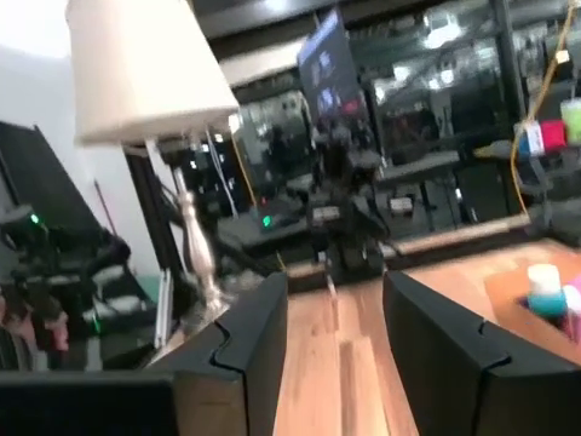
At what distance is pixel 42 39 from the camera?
10.749 ft

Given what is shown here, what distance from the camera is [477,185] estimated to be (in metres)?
3.420

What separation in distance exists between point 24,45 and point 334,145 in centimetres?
349.3

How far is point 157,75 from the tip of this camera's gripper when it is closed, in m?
0.533

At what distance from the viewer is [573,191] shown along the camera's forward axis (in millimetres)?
3250

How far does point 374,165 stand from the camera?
0.608 meters

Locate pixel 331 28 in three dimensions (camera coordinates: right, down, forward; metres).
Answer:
(0.136, -0.632, 1.296)

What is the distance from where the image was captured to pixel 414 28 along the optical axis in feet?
11.259

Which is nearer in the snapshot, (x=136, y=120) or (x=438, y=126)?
(x=136, y=120)

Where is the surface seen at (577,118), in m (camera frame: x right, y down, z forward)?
(1.531, -0.532, 2.013)

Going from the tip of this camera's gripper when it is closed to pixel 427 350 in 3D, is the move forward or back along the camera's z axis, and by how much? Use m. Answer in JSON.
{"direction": "back", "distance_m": 0.033}

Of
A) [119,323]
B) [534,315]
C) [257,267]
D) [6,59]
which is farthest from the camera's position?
[6,59]

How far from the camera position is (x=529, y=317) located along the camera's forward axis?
1.301 feet

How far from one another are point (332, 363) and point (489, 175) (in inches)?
129.89

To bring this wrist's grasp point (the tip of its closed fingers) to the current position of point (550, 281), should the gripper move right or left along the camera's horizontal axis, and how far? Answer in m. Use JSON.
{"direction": "right", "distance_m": 0.239}

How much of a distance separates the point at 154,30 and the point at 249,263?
430mm

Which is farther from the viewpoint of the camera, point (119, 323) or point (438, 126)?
point (438, 126)

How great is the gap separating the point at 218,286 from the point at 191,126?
27.7 centimetres

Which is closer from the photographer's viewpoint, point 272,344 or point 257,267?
point 272,344

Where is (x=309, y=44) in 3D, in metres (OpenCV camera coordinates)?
(0.072, -0.659, 1.479)

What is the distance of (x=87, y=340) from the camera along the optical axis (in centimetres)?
84.7

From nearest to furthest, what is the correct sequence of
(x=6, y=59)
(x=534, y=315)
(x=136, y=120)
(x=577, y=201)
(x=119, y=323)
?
(x=534, y=315) < (x=136, y=120) < (x=119, y=323) < (x=6, y=59) < (x=577, y=201)

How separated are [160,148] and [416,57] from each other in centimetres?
341.7

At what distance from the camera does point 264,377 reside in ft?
0.240

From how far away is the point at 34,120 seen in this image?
3033 millimetres

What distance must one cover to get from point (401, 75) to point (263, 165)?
1547 mm

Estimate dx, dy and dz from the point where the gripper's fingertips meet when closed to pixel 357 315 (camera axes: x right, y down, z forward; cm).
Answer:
(9.3, 13.6, 51.2)
